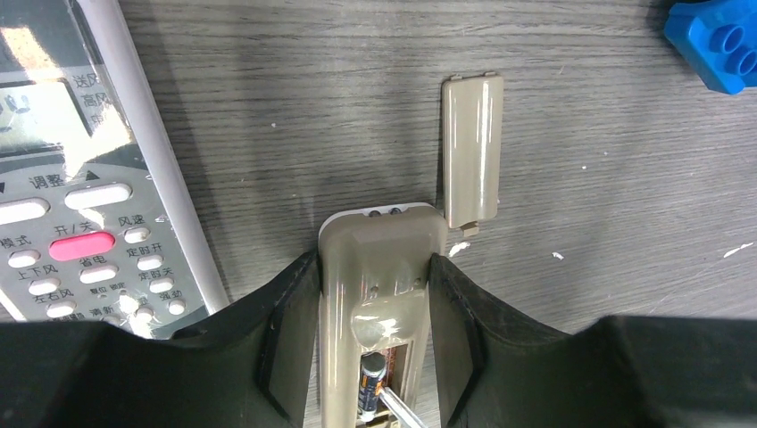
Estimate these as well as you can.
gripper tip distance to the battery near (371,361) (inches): 2.0
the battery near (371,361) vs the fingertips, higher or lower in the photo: lower
